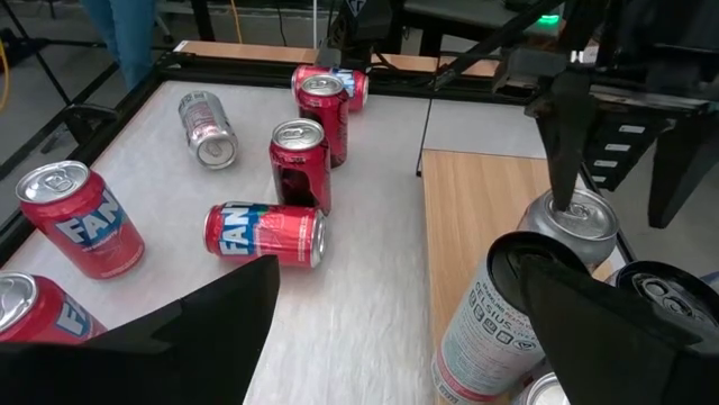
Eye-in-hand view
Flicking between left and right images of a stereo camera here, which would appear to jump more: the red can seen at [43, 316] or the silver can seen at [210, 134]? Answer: the red can
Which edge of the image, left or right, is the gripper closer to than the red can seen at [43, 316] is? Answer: right
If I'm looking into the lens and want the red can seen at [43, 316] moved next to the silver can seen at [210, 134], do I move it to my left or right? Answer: left
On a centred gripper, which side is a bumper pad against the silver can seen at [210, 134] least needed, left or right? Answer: right
